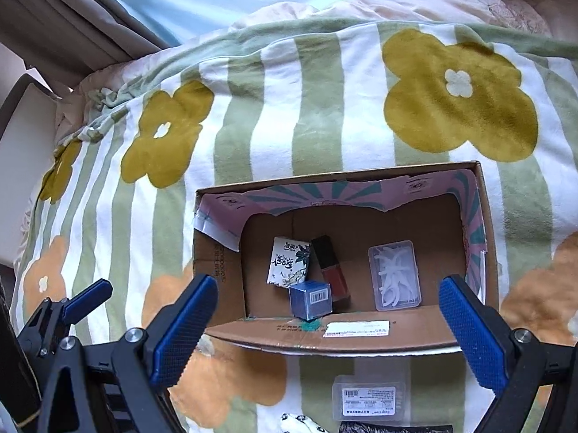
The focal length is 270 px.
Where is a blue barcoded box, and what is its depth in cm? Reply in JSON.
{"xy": [311, 301], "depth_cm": 29.4}
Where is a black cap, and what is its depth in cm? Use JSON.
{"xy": [321, 245], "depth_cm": 33.3}
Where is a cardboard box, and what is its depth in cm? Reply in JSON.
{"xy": [449, 233], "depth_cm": 30.4}
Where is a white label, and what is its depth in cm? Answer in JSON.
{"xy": [358, 400], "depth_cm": 25.2}
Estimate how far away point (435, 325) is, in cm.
23.4
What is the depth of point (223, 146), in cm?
40.7
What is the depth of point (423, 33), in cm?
39.0
